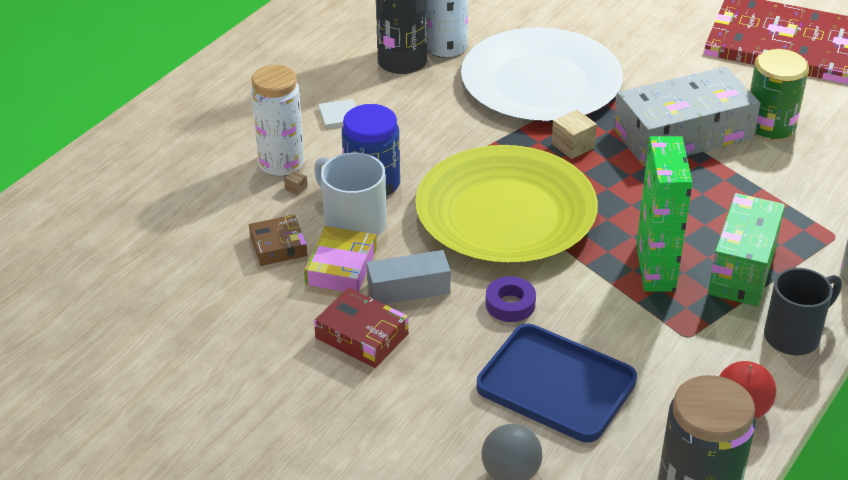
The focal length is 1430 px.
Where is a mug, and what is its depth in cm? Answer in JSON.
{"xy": [353, 204], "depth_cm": 182.4}
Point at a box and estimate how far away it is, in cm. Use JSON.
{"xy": [340, 259], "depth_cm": 180.3}
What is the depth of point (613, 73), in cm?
212.2
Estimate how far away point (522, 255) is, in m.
1.82
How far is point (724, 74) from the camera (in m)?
2.03
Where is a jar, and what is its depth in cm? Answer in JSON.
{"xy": [277, 120], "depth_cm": 190.1}
